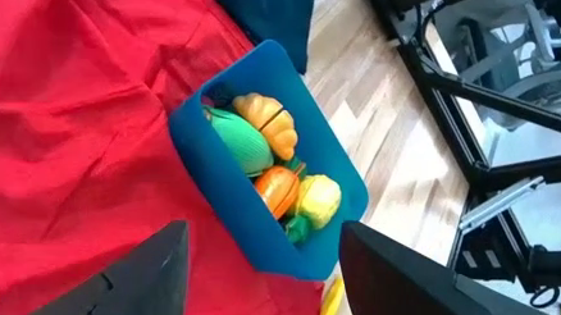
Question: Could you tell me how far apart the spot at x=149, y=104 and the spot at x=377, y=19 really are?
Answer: 48.3 centimetres

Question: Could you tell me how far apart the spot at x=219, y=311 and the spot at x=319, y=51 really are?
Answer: 35.0 centimetres

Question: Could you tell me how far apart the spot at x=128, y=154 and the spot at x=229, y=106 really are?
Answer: 11.7 centimetres

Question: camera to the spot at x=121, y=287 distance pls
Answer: 6.5 centimetres

